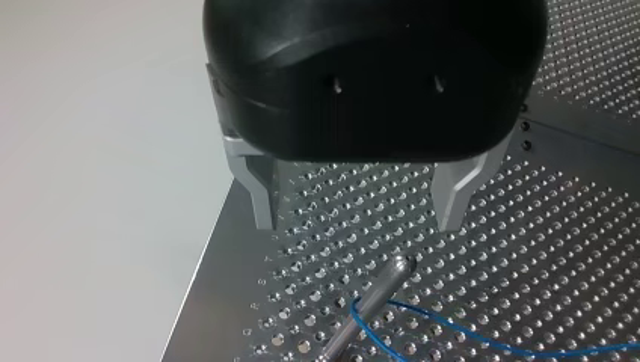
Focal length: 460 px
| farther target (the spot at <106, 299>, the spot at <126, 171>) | The spot at <126, 171> |
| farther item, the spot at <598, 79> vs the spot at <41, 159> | The spot at <598, 79> |
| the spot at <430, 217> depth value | 16.8 in |
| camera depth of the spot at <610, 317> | 16.2 in |
